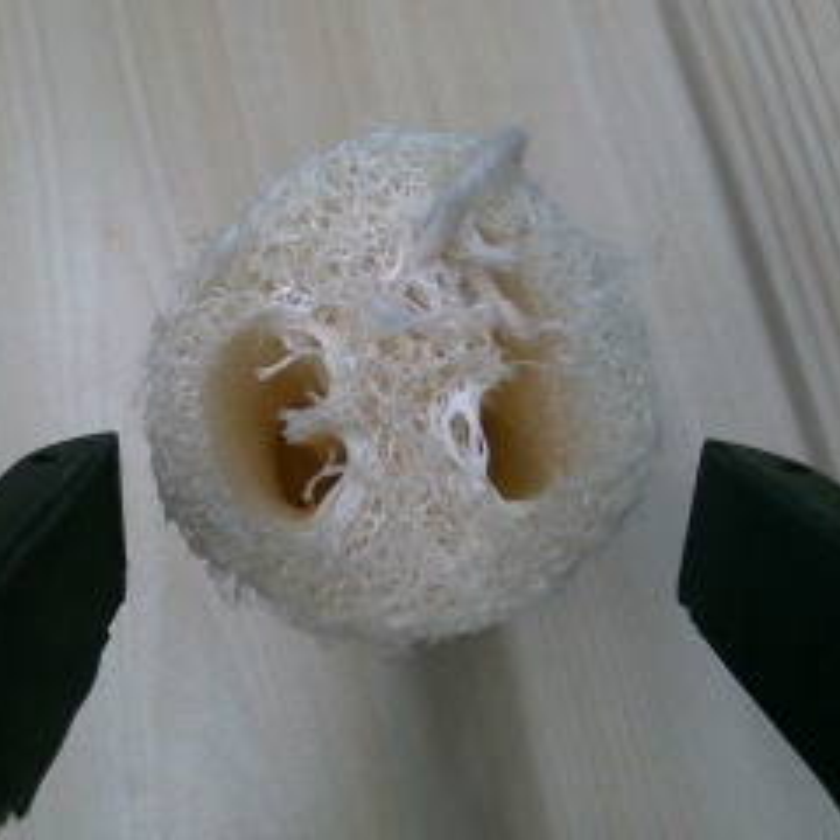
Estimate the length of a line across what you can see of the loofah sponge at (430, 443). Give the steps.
True size: about 5.9 cm
Endpoints: (255, 207), (541, 592)
Size in the image = sqrt((541 - 255)^2 + (592 - 207)^2) = 480 px
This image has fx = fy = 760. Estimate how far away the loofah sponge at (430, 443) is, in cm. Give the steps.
Distance = focal length * true size / size in the image = 760 * 5.9 / 480 = 9.3 cm
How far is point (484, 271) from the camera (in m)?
0.092
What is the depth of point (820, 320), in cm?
16.3
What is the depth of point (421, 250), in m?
0.093
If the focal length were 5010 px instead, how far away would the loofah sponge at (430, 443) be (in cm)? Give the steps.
Distance = focal length * true size / size in the image = 5010 * 5.9 / 480 = 61.6 cm
